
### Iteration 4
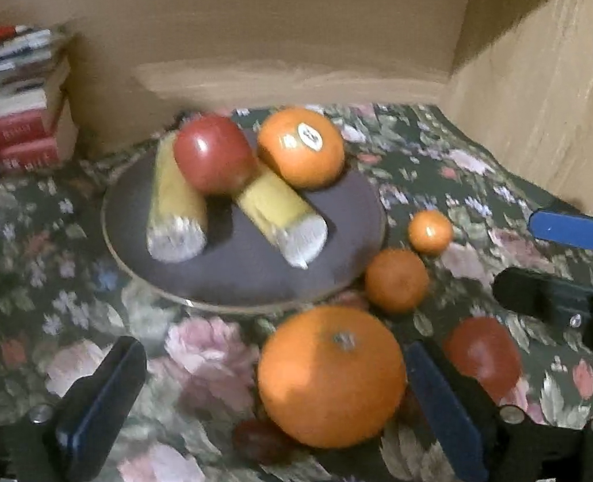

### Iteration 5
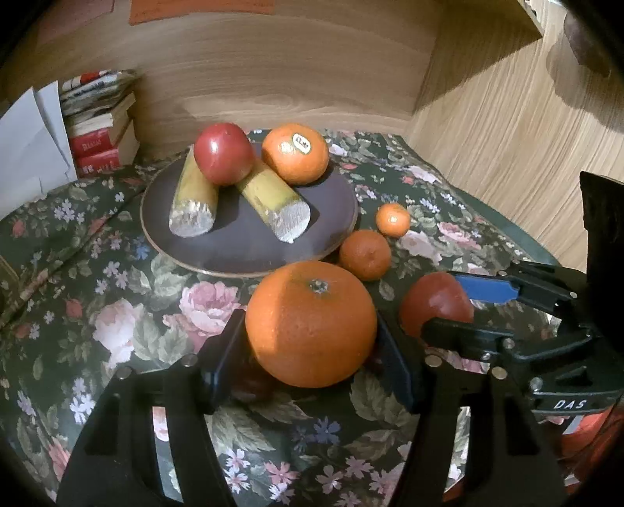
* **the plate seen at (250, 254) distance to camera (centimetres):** 16.9
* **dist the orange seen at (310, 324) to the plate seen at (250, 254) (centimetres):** 9.6
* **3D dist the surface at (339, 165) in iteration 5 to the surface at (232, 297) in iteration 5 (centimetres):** 22.5
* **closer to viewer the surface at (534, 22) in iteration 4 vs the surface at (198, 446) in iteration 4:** surface at (198, 446) in iteration 4
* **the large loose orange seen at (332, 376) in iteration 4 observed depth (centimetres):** 12.4
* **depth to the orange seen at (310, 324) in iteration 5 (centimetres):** 8.8
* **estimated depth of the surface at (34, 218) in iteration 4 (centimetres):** 20.7
